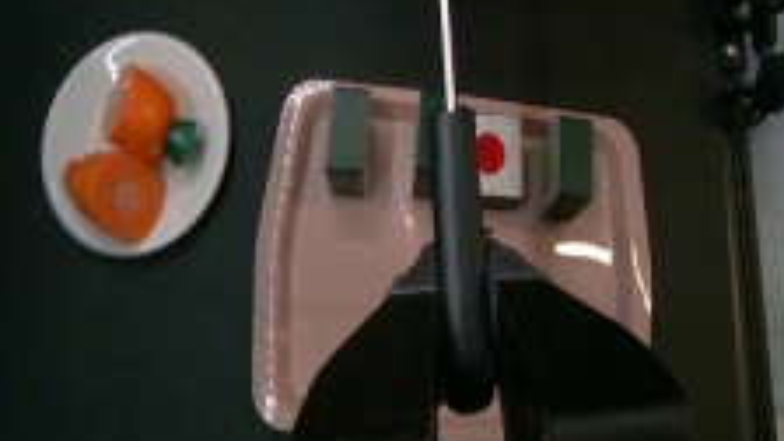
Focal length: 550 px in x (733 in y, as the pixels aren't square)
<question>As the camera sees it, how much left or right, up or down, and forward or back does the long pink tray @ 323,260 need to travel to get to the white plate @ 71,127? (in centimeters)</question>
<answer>left 13.7 cm, up 5.5 cm, back 0.4 cm</answer>
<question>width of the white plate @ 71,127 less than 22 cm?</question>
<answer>yes</answer>
